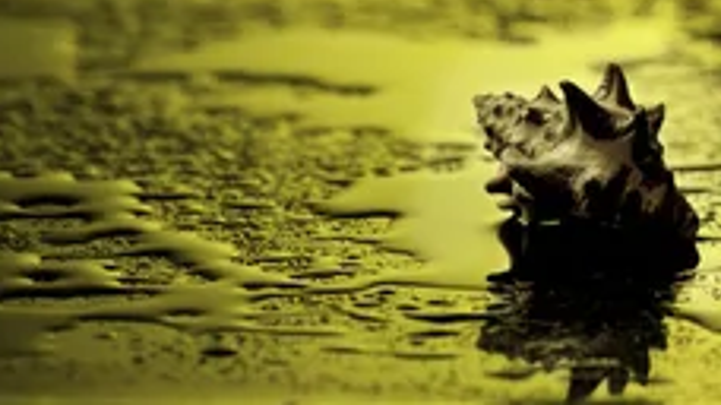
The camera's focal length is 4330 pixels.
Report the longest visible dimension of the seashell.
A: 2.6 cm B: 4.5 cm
B
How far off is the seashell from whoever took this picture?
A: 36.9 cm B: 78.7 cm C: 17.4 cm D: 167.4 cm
B
